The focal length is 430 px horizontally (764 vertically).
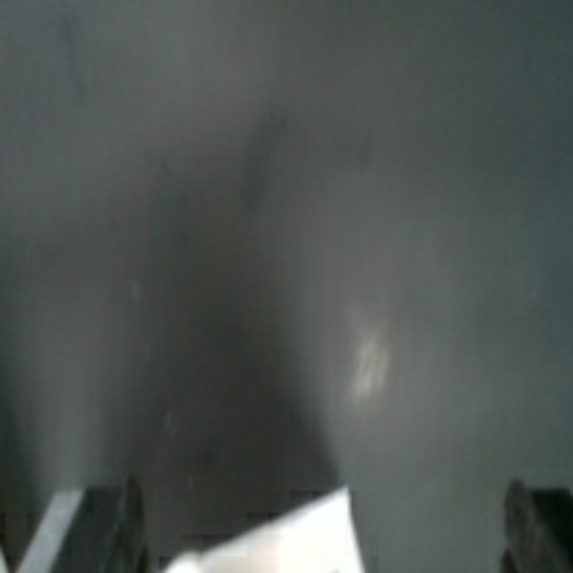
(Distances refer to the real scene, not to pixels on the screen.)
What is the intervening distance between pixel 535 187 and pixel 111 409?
14.9cm

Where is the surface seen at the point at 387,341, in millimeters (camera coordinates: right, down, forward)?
(36, 11, 153)

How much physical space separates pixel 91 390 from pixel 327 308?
78 millimetres

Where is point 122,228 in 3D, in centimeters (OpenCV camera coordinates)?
(-4.9, -1.0, 13.0)

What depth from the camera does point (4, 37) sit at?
0.379ft

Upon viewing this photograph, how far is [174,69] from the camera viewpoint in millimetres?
123

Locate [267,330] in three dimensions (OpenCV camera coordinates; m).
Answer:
(-0.006, 0.008, 0.145)

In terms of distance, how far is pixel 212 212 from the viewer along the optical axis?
0.134m

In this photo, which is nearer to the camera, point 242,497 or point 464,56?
point 464,56

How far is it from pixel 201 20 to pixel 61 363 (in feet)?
0.240

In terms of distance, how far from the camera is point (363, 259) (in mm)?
144

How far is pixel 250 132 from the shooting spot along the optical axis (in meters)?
0.130

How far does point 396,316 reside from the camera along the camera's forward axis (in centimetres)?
15.1

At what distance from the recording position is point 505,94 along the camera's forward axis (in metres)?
0.140

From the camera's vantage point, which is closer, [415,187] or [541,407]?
[415,187]

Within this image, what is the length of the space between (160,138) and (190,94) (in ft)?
0.037

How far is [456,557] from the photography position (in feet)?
0.589

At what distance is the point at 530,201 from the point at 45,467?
17.1 cm

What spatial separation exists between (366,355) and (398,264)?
2.1cm

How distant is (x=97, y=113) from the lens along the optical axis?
123 millimetres
